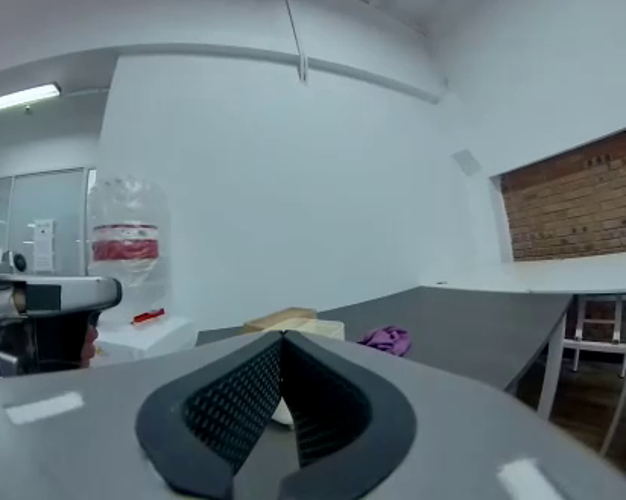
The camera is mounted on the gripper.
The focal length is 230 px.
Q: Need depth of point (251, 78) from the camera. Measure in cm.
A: 98.7
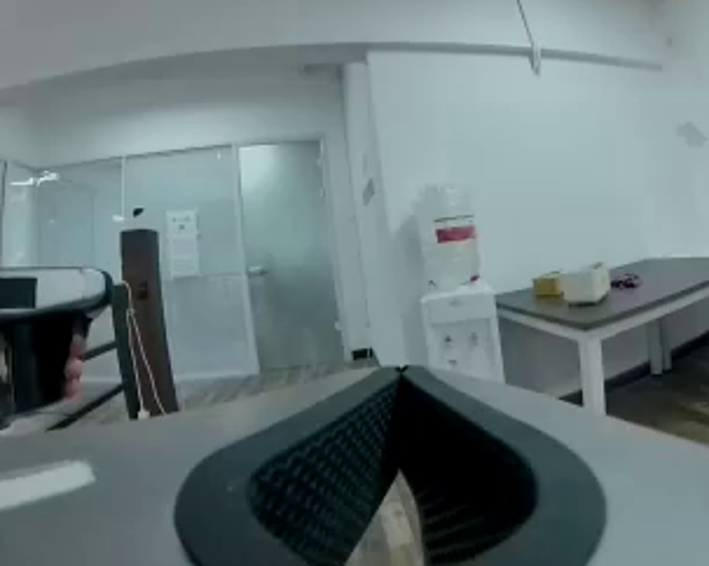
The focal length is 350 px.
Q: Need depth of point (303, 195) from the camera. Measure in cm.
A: 360.0
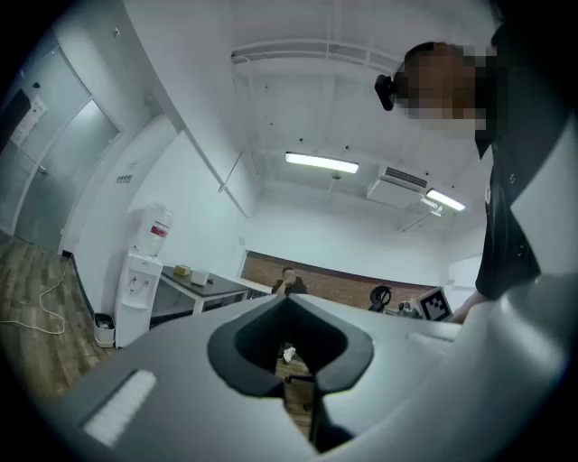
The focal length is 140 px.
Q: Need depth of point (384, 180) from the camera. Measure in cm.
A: 191.5
